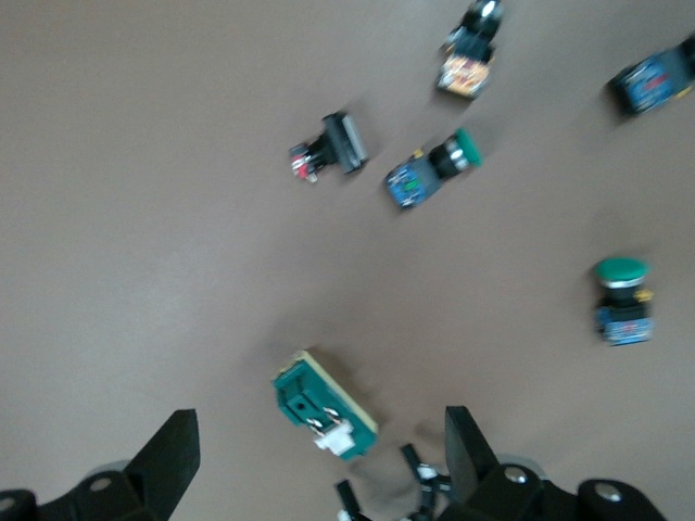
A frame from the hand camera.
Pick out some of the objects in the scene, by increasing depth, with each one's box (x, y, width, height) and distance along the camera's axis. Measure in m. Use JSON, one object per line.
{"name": "black plastic part", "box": [428, 144, 31, 36], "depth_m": 0.352}
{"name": "green terminal block", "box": [273, 351, 105, 109], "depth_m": 0.405}

